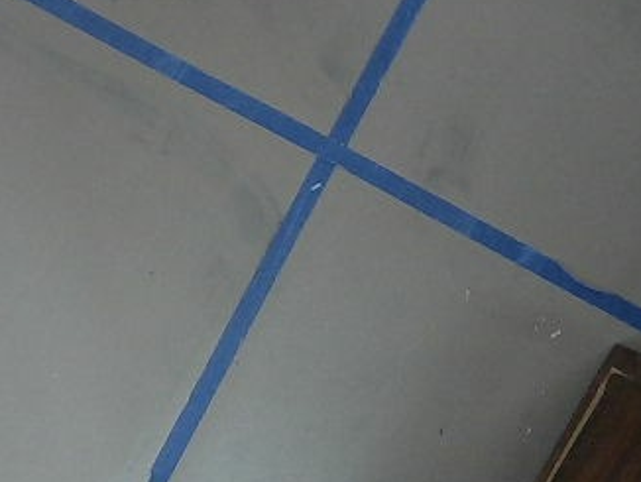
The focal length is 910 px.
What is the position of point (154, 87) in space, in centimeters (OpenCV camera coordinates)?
(-7.6, -7.0, 41.5)

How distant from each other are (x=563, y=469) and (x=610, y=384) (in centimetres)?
4.4

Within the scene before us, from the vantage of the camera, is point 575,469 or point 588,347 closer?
point 575,469

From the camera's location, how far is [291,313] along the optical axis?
0.43 meters

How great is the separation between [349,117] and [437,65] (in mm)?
47

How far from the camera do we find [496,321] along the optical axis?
0.43m

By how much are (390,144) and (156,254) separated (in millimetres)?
120

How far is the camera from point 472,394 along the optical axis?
1.419 feet

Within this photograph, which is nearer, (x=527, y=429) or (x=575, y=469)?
(x=575, y=469)

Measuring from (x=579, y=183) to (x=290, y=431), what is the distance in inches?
7.03

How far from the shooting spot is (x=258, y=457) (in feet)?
1.41

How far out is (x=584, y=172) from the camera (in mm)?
427

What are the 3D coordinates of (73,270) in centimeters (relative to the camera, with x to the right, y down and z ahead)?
(-11.5, 1.4, 41.9)

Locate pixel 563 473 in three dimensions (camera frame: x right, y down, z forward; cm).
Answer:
(11.0, 10.5, 41.2)

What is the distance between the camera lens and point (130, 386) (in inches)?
16.70

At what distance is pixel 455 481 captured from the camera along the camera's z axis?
0.43 meters

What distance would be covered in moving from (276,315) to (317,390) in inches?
1.61

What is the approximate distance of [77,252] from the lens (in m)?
0.42

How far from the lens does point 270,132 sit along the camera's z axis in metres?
0.42

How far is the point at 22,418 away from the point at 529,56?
0.951ft
